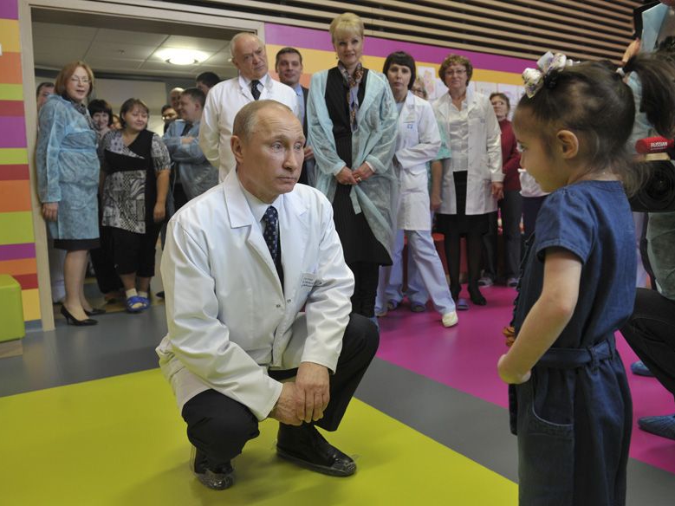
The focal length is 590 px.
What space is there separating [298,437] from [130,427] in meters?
0.74

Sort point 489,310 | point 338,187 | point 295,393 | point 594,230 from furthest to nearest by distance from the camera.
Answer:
1. point 489,310
2. point 338,187
3. point 295,393
4. point 594,230

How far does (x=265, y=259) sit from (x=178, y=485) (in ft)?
2.48

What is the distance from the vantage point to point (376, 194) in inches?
132

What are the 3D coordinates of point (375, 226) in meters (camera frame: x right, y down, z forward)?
(0.21, -0.15, 3.31)

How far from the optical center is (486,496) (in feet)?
5.55

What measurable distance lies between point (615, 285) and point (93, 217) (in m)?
3.64

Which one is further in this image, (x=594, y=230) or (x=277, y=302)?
(x=277, y=302)

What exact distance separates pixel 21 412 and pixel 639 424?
7.96ft

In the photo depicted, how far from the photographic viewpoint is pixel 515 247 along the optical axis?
502cm

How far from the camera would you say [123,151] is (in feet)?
14.1

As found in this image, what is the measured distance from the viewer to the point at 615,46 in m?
7.83

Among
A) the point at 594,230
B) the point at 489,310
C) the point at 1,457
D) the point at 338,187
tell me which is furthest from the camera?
the point at 489,310

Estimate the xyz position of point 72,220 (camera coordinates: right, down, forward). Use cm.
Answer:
(-178, -22, 393)

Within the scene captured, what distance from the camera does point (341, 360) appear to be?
1804 mm

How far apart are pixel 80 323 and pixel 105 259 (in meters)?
0.76

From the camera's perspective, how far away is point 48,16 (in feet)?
13.3

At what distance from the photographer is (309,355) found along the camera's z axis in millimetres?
1689

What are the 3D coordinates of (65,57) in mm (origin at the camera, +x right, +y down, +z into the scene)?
(-3911, -2808, 8401)

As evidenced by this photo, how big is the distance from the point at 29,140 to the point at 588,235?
376 centimetres

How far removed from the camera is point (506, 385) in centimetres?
265

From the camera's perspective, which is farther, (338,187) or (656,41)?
(338,187)

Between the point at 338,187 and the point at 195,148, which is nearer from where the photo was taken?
the point at 338,187
